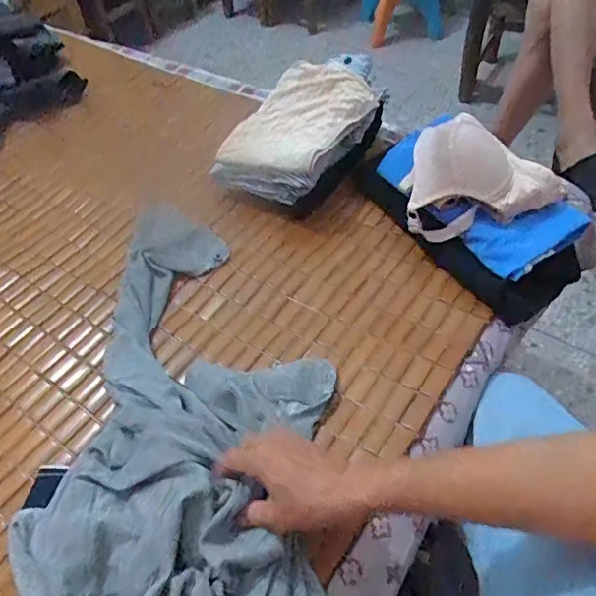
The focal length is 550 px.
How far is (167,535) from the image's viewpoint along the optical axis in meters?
0.44

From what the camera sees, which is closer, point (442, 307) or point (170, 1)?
point (442, 307)

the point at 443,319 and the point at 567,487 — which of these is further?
the point at 443,319

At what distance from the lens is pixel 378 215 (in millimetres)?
751

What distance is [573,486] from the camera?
34.7cm

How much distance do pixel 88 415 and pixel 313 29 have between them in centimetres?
187.2

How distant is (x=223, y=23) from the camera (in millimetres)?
2241

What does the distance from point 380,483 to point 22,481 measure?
38.2cm

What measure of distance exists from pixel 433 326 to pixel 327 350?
0.12 meters

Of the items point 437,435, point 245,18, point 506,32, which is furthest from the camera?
point 245,18

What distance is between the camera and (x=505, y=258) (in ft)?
2.05

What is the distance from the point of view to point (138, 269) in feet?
2.27

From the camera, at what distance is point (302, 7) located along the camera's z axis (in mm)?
2007

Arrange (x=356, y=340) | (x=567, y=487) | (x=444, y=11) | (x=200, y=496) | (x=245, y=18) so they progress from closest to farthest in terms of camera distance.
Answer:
(x=567, y=487) → (x=200, y=496) → (x=356, y=340) → (x=444, y=11) → (x=245, y=18)

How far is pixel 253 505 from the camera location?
45.4 centimetres

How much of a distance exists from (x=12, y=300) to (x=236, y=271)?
297 mm

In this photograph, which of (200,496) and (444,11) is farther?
(444,11)

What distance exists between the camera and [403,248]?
68.5 cm

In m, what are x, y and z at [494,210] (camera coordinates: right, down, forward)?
(0.227, -0.101, 0.636)

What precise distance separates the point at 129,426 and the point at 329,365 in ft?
0.70

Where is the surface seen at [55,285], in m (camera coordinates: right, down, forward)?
(-0.322, -0.016, 0.729)

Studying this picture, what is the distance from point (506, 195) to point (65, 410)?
55.2 centimetres

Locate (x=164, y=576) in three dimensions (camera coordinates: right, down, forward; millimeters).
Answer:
(-103, 215, 424)
